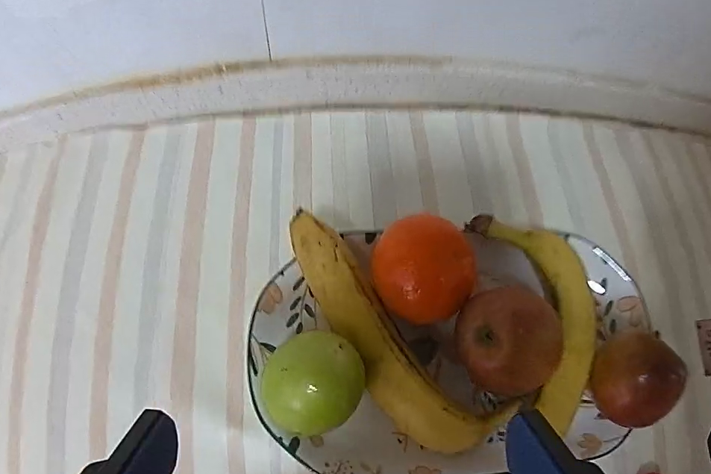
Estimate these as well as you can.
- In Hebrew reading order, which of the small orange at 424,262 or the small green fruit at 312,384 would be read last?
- The small green fruit.
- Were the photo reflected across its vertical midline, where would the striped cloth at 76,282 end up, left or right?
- Right.
